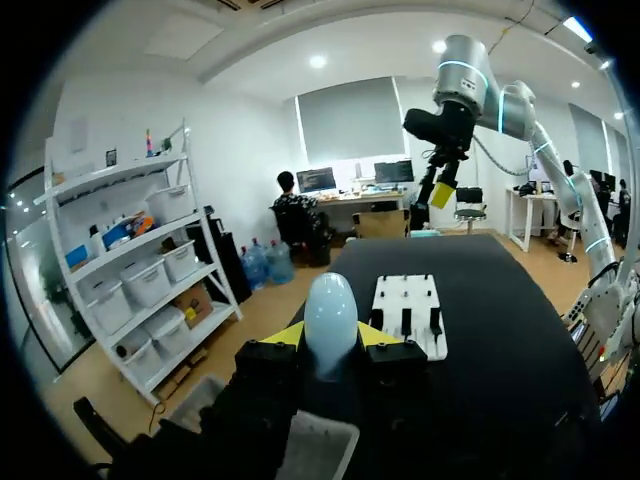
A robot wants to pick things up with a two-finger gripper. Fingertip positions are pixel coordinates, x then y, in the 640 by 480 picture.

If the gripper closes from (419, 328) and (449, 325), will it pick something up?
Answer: Yes

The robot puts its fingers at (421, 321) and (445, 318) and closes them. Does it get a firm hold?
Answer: Yes

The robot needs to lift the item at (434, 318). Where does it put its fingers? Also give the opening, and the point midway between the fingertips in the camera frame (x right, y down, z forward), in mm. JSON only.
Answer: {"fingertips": [[424, 330], [444, 329]], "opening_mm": 41, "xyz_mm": [204, 167, 350]}

